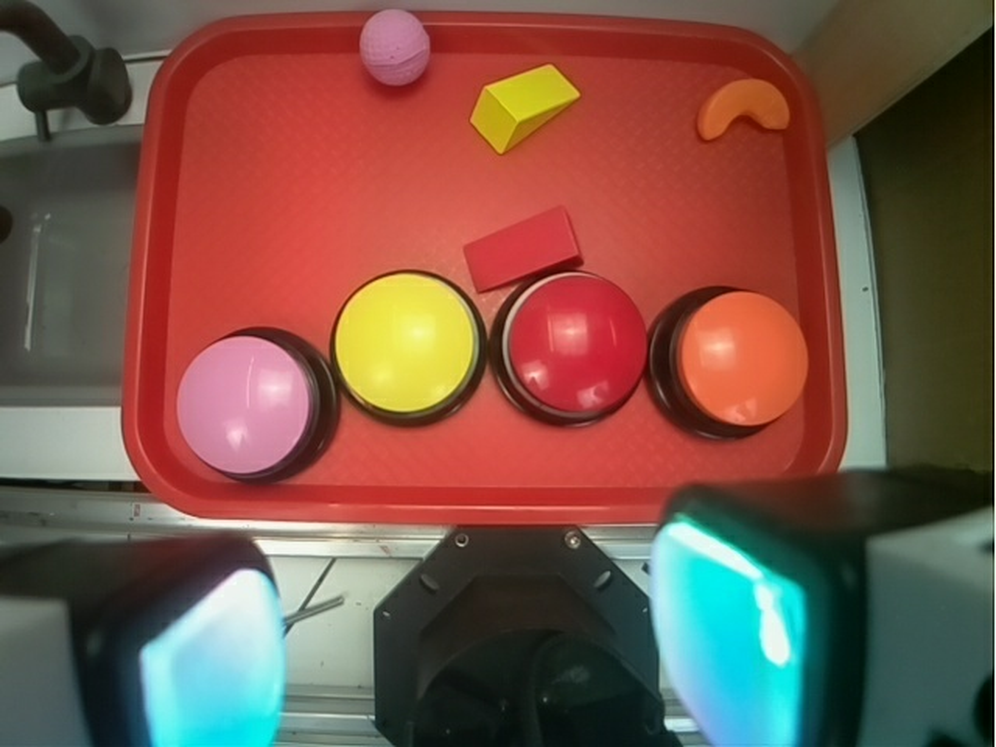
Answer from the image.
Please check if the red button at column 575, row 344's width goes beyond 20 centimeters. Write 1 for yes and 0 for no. 0
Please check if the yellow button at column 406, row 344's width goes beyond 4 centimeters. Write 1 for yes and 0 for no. 1
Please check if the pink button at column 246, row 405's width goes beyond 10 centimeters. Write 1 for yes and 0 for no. 0
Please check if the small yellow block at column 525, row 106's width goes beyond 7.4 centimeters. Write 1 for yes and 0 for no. 0
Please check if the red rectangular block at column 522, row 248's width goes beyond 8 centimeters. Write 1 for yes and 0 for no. 0
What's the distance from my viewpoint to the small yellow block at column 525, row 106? Depth: 29.3 centimeters.
